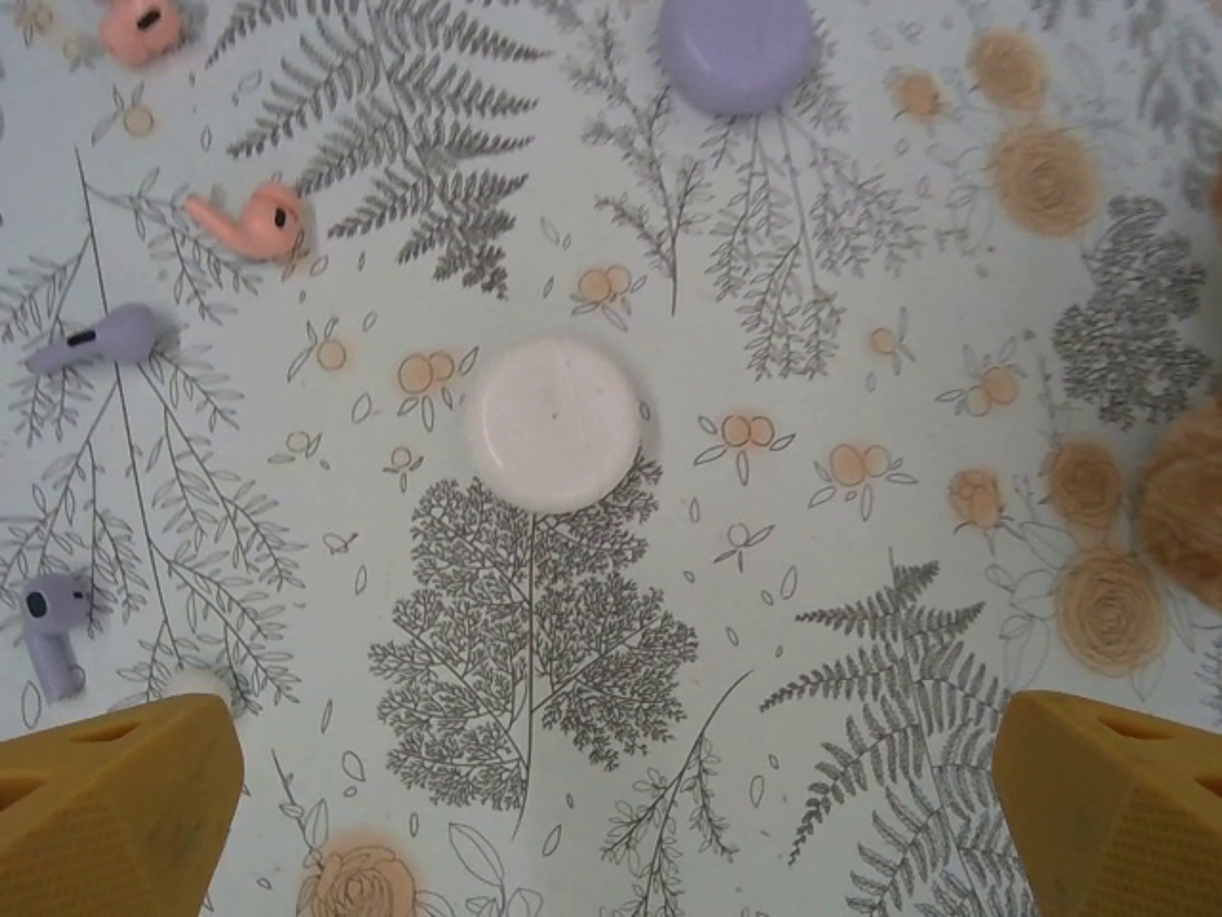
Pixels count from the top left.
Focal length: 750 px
[request] Give the depth of the white disc near <554, 421> relative to the camera.
[reply] 202 millimeters
[request] I need the width of the white disc near <554, 421>.
[reply] 47 millimeters
[request] What's the depth of the purple disc near <736, 56> in this frame?
[reply] 228 millimeters
